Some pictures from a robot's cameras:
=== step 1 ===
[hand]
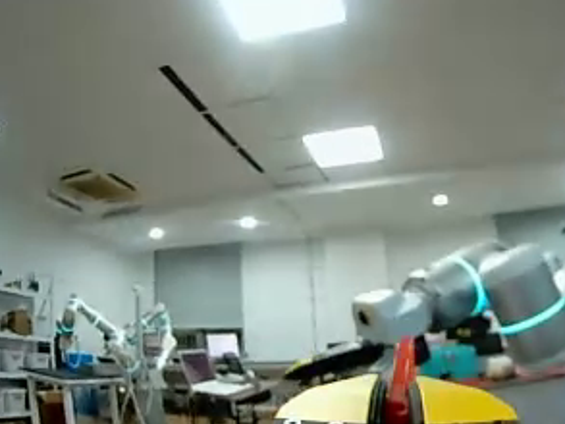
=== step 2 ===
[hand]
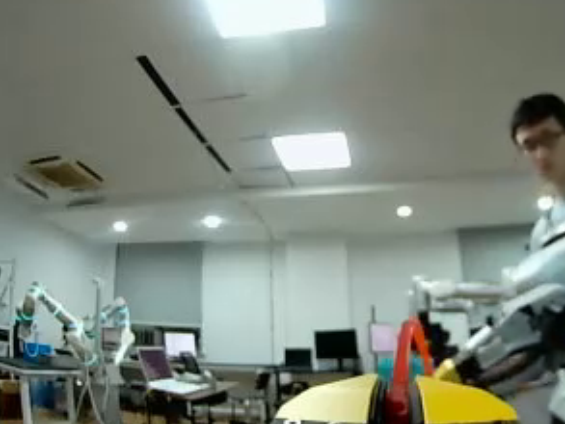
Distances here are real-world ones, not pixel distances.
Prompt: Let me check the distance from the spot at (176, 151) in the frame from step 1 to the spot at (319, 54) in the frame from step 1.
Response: 1.67 m

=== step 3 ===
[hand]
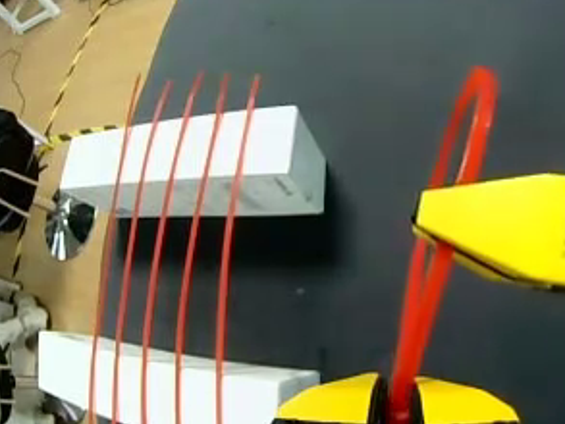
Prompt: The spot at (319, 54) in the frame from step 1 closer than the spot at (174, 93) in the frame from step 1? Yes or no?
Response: yes

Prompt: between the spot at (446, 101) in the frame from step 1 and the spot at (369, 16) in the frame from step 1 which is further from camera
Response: the spot at (446, 101) in the frame from step 1

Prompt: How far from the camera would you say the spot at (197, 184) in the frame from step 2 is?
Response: 4.20 m

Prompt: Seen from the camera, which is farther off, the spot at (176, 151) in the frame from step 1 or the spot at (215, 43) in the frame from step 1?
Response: the spot at (176, 151) in the frame from step 1

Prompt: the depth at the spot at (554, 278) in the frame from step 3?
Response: 0.08 m

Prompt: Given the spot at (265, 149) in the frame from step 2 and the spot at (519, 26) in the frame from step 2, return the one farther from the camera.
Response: the spot at (265, 149) in the frame from step 2

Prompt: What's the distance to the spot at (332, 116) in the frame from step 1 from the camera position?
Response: 2.96 m

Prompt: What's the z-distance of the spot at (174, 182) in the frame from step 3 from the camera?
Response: 0.36 m

